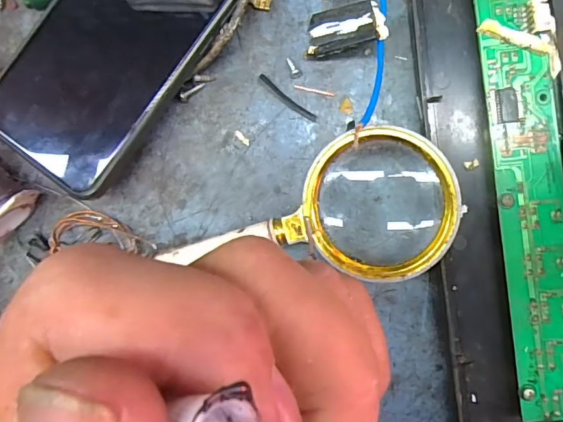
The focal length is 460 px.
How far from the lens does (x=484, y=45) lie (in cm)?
19.4

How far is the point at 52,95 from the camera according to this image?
0.723 ft

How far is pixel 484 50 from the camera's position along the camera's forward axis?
7.66 inches

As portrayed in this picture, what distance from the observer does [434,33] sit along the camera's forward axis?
20.8 cm

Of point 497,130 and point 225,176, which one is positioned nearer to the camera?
point 497,130

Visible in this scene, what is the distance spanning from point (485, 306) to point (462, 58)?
12.0 cm

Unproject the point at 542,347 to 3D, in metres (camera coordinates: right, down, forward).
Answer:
(0.118, 0.061, 0.204)

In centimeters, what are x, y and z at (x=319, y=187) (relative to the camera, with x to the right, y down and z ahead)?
(1.8, -1.1, 20.6)

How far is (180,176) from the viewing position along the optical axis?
0.235m

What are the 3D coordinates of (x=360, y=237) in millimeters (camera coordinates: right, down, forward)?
(39, 12, 224)

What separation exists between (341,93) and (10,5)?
176mm

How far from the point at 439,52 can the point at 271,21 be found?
3.35 inches

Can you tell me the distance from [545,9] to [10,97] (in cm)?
25.1

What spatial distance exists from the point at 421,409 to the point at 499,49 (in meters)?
0.175

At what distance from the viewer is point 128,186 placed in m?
0.239

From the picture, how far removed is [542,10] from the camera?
0.184 meters

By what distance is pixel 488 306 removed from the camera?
0.217 m

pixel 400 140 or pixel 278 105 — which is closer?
pixel 400 140

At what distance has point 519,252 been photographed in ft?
0.659

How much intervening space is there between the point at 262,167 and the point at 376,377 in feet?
0.492
